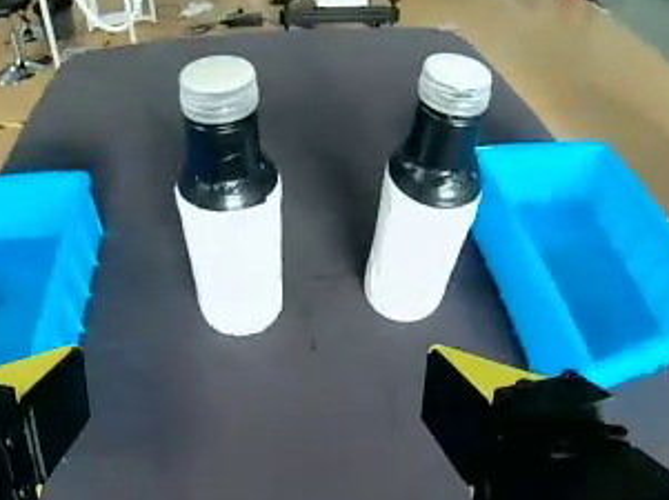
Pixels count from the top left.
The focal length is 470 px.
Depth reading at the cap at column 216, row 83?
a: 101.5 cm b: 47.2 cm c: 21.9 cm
c: 21.9 cm

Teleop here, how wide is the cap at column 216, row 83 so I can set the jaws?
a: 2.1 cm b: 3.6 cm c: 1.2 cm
b: 3.6 cm

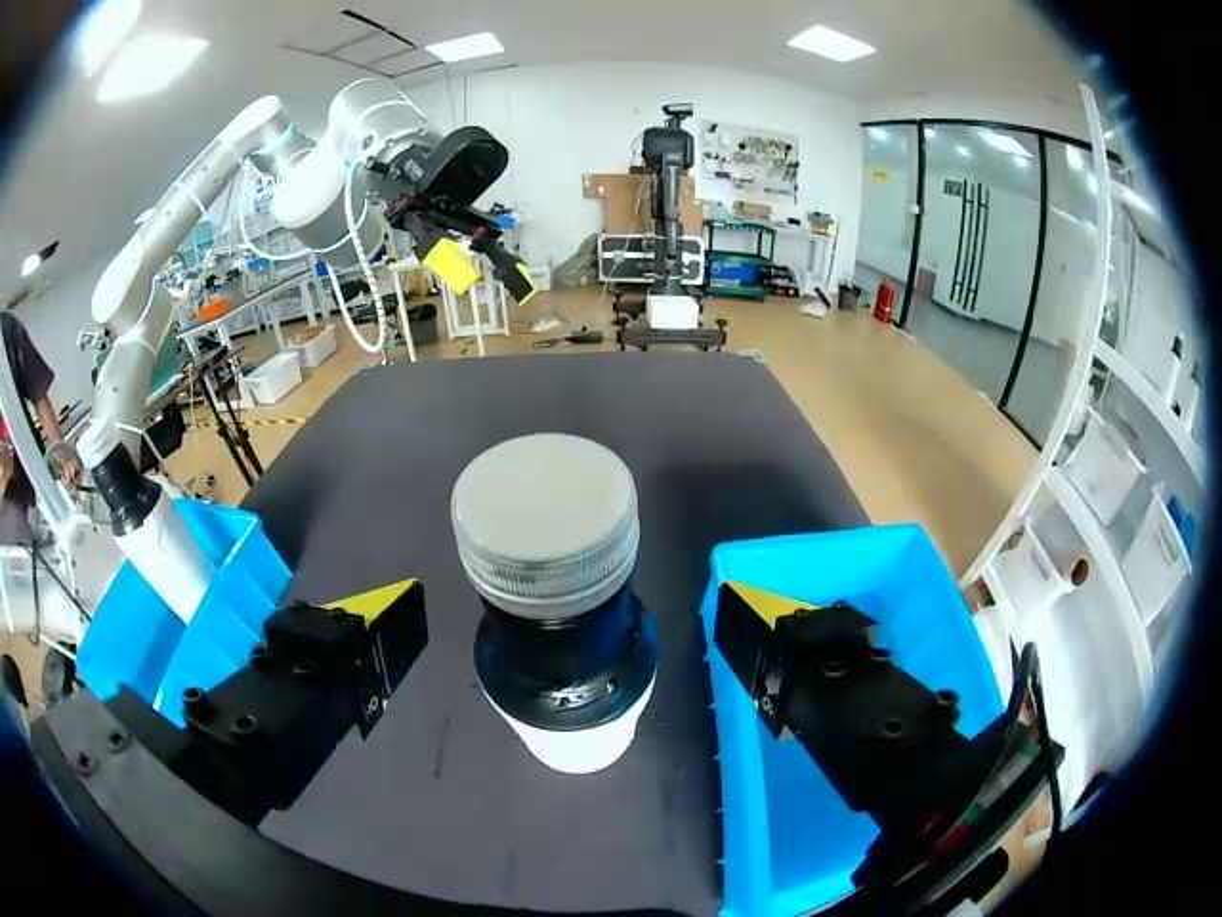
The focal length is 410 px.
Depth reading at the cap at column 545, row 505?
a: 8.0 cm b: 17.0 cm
a: 8.0 cm

